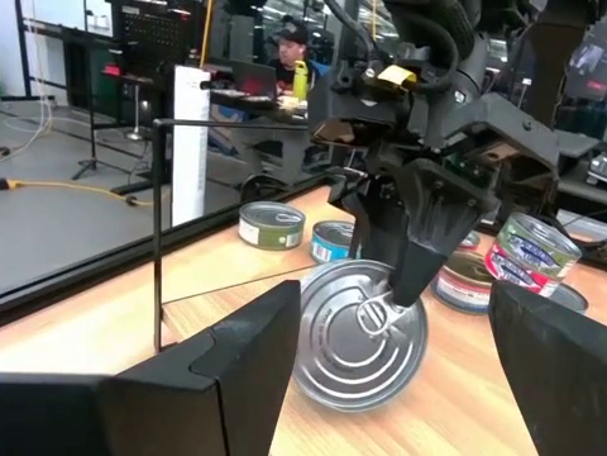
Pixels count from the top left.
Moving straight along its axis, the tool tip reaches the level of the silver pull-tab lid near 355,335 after 3.9in.
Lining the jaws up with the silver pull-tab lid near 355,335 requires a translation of 0.3in left and 3.0in down.
